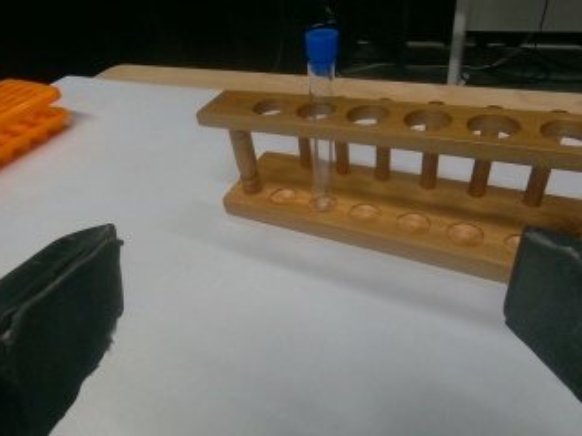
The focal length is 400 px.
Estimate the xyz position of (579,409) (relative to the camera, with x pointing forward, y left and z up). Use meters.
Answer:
(0.171, -0.120, -0.080)

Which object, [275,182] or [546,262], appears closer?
[546,262]

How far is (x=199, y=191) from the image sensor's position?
12.91 inches

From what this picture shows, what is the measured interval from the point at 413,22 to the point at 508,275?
2.121 m

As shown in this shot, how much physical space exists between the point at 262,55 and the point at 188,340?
5.004 feet

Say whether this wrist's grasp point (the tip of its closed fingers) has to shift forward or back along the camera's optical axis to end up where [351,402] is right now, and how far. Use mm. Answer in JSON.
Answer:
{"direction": "forward", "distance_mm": 72}

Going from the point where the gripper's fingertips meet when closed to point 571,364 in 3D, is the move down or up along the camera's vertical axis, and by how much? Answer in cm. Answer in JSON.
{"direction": "down", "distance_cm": 2.1}

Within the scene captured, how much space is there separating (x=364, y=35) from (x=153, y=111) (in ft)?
5.965

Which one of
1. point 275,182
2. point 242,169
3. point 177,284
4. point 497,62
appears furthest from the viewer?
point 497,62

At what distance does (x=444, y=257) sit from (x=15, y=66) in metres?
1.280

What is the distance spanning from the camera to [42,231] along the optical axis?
317mm

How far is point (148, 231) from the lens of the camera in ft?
0.978

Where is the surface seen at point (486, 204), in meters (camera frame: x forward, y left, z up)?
(0.250, -0.121, 0.008)

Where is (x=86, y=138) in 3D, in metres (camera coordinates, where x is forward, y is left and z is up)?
(0.438, 0.233, 0.090)

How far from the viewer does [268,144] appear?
0.368 meters

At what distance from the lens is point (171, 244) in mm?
284

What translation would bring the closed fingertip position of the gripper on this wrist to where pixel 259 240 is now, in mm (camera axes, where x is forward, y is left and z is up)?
(162, 26, -9)

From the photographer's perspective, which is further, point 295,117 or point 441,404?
point 295,117

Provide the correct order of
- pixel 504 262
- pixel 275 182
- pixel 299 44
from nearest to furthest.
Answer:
pixel 504 262
pixel 275 182
pixel 299 44

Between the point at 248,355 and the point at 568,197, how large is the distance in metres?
0.211

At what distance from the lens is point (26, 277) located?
63 millimetres

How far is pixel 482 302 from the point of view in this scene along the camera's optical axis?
0.215 meters

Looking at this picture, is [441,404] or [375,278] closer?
[441,404]

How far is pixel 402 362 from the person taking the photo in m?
0.196

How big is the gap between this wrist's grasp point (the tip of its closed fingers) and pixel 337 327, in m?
0.118

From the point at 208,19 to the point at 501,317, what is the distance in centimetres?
158.4

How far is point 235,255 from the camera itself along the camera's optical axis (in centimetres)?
26.7
